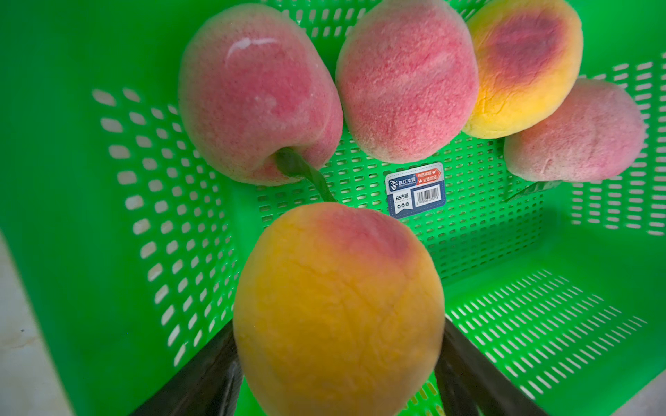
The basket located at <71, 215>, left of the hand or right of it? left
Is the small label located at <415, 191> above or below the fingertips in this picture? above
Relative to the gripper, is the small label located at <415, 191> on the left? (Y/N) N
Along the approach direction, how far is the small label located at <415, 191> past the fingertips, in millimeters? 104
